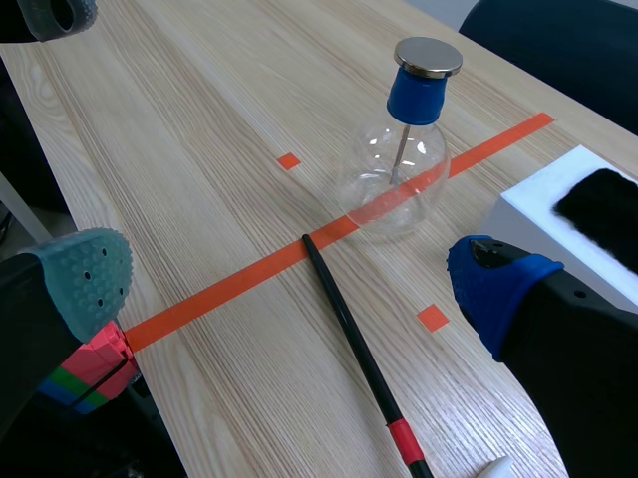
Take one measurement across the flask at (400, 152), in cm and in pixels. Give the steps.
Actual span ≈ 16.1 cm
Edge pixels: (366, 229), (450, 45)
Apparent span = √((450 - 366)² + (229 - 45)²) = 202 px
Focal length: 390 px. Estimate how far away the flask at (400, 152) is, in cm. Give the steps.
Distance = focal length · actual span / apparent span = 390 · 16.1 / 202 = 31.1 cm
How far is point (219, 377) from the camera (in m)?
0.28
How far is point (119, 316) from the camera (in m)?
0.30
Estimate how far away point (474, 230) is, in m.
0.38
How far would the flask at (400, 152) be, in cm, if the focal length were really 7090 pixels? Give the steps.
Distance = focal length · actual span / apparent span = 7090 · 16.1 / 202 = 565.1 cm
